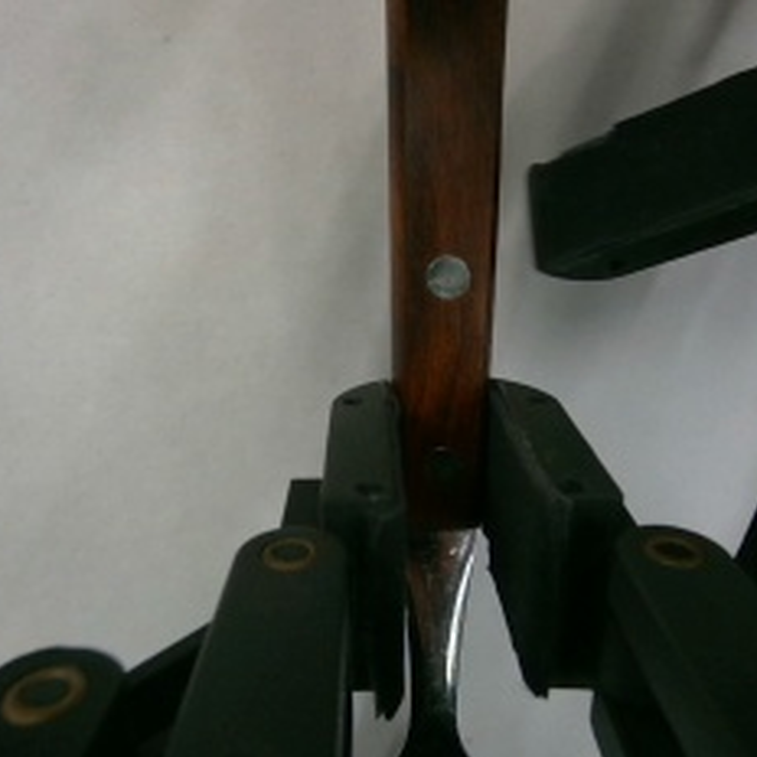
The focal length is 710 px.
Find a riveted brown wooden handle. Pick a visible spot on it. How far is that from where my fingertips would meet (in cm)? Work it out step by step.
Where the fingertips would meet: at (441, 439), depth ≈ 11.4 cm
Riveted brown wooden handle: at (445, 34), depth ≈ 7.5 cm
Ahead = object depth − fingertip depth = 7.5 − 11.4 = -3.9 cm
Right of the fingertips ≈ -0.3 cm
Down from the fingertips ≈ -4.5 cm
Distance = √(ahead² + right² + down²) = √((-3.9)² + (-0.3)² + (-4.5)²) = 6.0 cm
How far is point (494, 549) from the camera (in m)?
0.09
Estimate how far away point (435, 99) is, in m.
0.08
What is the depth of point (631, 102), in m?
0.14
